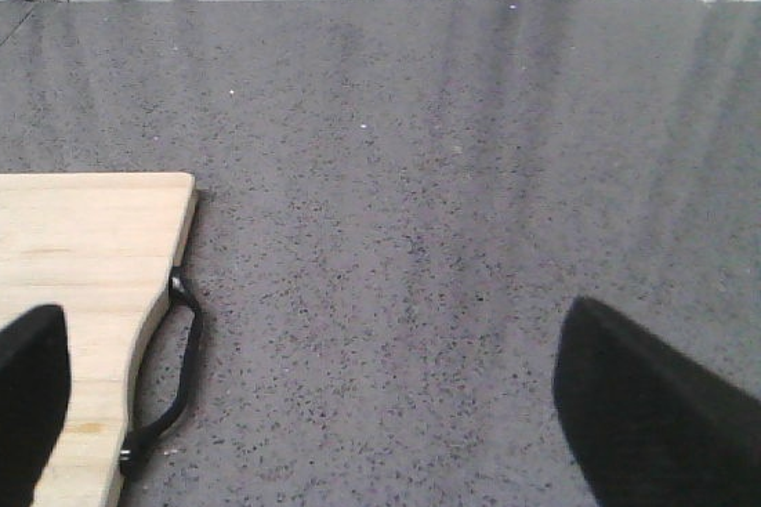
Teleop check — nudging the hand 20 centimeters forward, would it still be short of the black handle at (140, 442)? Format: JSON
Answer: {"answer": false}
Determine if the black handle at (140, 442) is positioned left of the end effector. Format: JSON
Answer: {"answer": true}
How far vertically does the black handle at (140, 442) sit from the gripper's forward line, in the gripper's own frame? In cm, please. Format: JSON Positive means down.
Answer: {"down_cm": 13.6}
